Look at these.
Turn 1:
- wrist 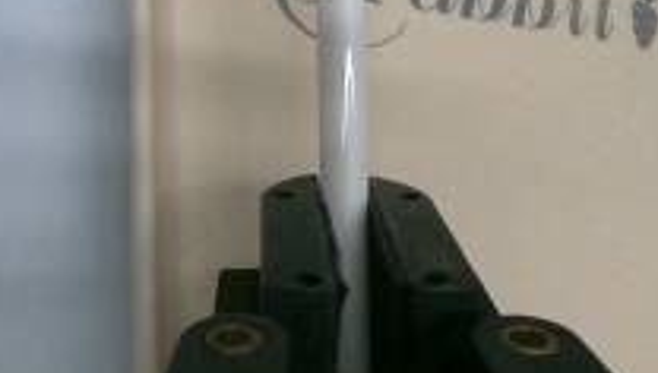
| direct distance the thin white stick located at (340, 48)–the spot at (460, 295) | 43 millimeters |
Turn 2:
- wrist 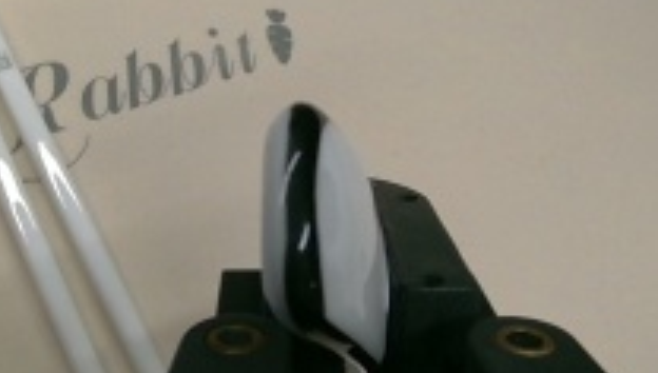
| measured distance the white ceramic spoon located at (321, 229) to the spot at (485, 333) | 22 millimeters |
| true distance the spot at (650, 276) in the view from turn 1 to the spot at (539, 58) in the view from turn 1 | 51 millimeters |
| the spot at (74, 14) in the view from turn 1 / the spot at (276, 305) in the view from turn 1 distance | 73 millimeters |
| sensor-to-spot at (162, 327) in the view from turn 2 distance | 163 millimeters |
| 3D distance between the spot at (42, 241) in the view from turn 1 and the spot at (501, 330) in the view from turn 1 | 71 millimeters |
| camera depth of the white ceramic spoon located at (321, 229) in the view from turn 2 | 79 millimeters |
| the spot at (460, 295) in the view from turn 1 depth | 77 millimeters |
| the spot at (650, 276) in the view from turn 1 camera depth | 143 millimeters |
